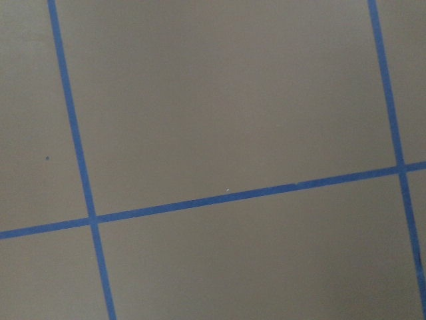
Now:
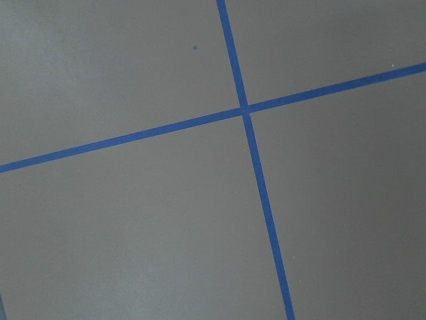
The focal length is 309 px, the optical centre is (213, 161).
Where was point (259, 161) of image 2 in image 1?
[104, 269]
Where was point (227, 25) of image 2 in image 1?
[78, 139]
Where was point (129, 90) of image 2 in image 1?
out of view
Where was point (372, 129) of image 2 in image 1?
[207, 246]
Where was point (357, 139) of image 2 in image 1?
[194, 255]
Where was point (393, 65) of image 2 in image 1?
[226, 189]
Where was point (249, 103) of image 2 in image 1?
[97, 214]
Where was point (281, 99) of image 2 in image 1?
[126, 213]
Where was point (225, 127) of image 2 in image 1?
[73, 234]
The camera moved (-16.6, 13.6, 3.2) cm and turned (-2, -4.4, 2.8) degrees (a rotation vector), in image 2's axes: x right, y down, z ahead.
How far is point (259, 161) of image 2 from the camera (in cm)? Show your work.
Match in image 1: (104, 269)
Lens distortion: small
Without the rotation = (104, 269) rotated by (2, 4.4, -2.8) degrees = (136, 259)
Disparity in x = 136 - 259 = -123 px
Pixels from centre = 136 - 213 = -77 px
Depth = (focal length · move right - pixels from centre · move ahead) / disparity = (309 · (-16.6) - (-77) · 3.2) / (-123) = (-5129.4 - (-246.4)) / (-123) = -4883 / (-123) = 39.7 cm
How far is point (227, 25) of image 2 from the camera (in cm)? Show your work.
Match in image 1: (78, 139)
Lens distortion: small
Without the rotation = (78, 139) rotated by (2, 4.4, -2.8) degrees = (104, 135)
Disparity in x = 104 - 227 = -123 px
Pixels from centre = 104 - 213 = -109 px
Depth = (focal length · move right - pixels from centre · move ahead) / disparity = (309 · (-16.6) - (-109) · 3.2) / (-123) = (-5129.4 - (-348.8)) / (-123) = -4780.6 / (-123) = 38.9 cm
